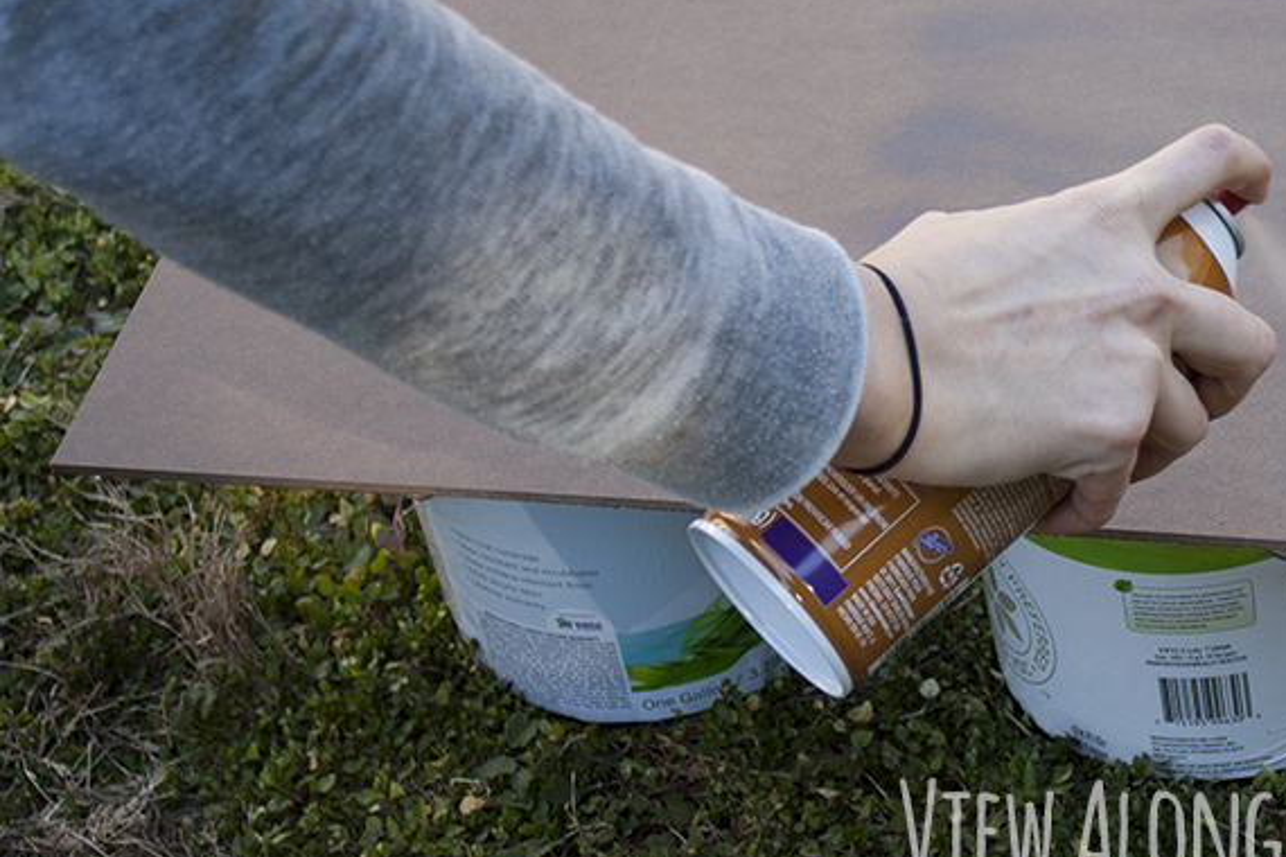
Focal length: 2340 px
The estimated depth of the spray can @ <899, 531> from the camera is 0.71 m.
